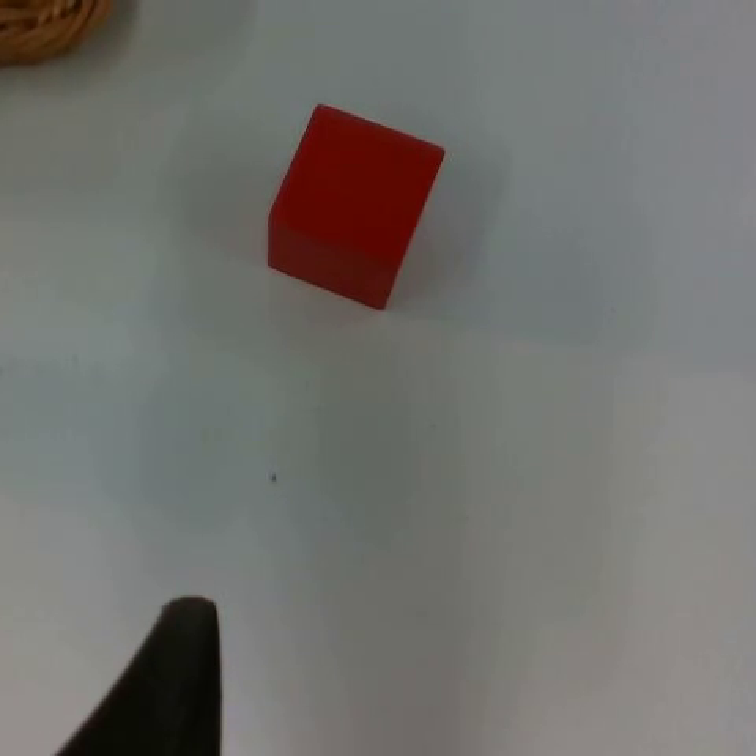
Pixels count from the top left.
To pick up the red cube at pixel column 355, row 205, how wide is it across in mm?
The width of the red cube at pixel column 355, row 205 is 48 mm.
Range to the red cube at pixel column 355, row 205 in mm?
Relative to the camera, the red cube at pixel column 355, row 205 sits at a depth of 331 mm.
